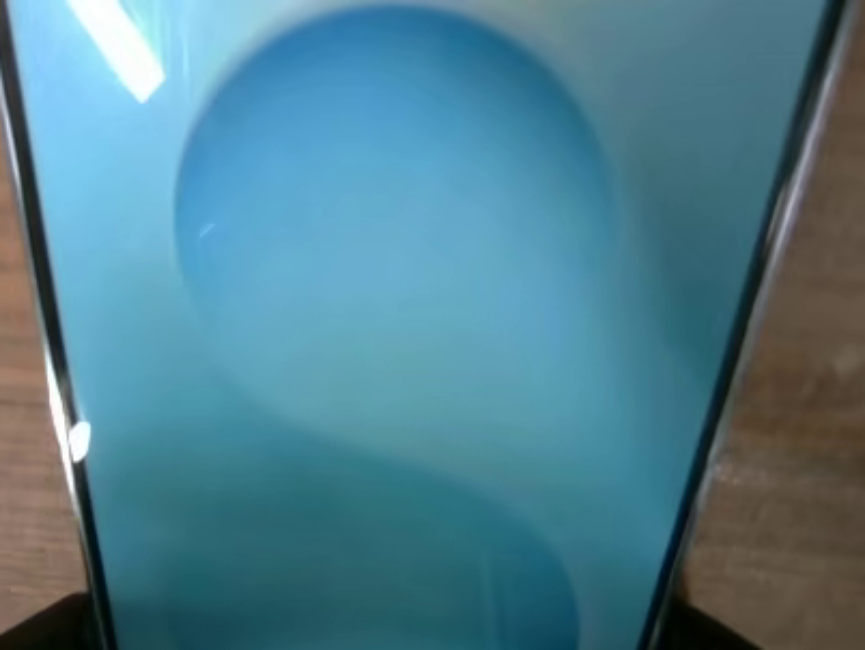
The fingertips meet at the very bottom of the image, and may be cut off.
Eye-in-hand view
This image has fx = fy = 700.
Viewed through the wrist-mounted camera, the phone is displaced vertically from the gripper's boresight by 5.8 cm up.
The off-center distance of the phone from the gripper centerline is 0.2 cm to the right.
